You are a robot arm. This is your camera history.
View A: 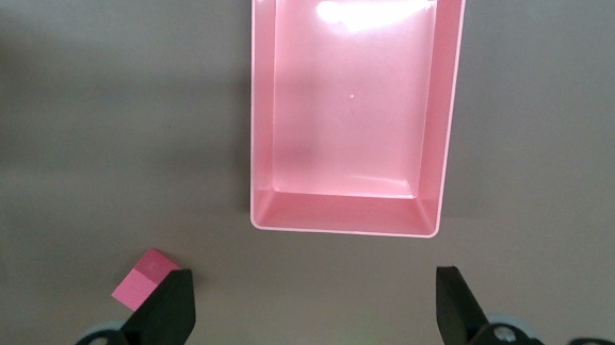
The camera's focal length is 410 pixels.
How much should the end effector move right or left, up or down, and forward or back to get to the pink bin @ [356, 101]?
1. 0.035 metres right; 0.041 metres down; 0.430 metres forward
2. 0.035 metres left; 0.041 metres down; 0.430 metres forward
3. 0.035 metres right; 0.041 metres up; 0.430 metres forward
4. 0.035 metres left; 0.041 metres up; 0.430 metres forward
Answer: 3
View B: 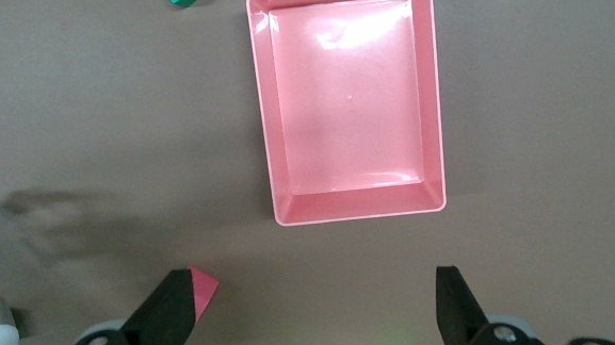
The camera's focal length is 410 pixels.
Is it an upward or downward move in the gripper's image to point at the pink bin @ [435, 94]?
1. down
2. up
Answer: 2
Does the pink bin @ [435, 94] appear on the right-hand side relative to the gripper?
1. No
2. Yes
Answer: 2
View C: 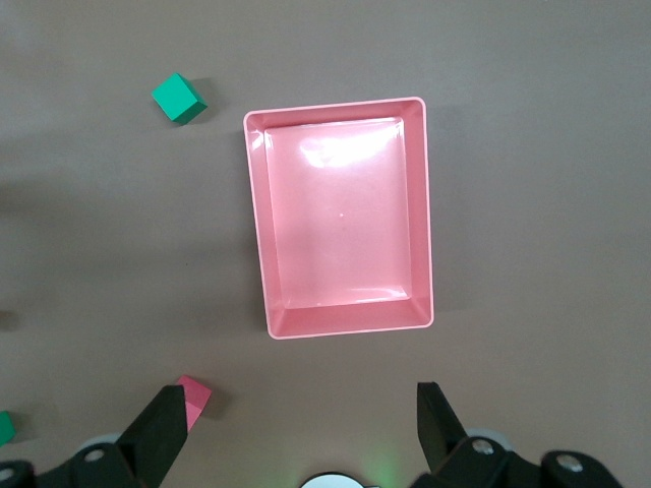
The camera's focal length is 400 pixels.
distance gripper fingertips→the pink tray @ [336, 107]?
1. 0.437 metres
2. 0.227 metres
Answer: 1
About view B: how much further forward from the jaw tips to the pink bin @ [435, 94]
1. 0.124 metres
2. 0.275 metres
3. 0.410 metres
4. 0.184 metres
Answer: 3
